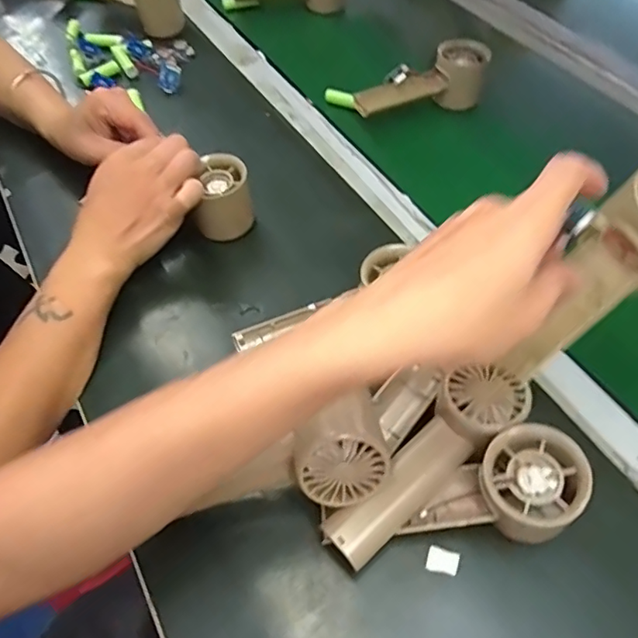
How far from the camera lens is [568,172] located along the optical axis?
0.803ft

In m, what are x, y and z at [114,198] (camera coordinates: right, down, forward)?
(-0.164, -0.097, 0.430)

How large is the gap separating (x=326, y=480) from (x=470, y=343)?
5.15 inches

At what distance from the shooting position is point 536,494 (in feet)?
1.011

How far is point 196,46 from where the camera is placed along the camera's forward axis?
2.289 ft

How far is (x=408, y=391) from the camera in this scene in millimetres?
391

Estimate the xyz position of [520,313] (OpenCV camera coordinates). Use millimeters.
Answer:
(87, -2, 232)

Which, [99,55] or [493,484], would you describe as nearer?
[493,484]

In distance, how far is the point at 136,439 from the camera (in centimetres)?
24.3

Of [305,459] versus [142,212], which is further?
[142,212]

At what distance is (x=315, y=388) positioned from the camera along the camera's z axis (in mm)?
225

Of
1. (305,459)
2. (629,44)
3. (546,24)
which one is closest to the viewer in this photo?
(305,459)

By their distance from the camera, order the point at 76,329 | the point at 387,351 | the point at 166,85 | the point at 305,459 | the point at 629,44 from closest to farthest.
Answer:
the point at 387,351 → the point at 305,459 → the point at 76,329 → the point at 166,85 → the point at 629,44

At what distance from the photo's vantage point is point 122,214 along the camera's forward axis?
1.410 ft

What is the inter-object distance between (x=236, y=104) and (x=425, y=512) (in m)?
0.498

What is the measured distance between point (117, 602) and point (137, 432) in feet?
1.111

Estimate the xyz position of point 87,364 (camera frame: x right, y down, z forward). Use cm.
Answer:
(-17.2, 3.4, 40.1)

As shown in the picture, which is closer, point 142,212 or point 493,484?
point 493,484

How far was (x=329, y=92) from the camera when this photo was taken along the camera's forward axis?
62.1cm

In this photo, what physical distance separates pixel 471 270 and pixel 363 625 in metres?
0.221

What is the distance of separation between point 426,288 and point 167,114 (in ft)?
1.684

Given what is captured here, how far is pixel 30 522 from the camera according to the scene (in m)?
0.242

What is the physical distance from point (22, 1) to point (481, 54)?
2.228 feet
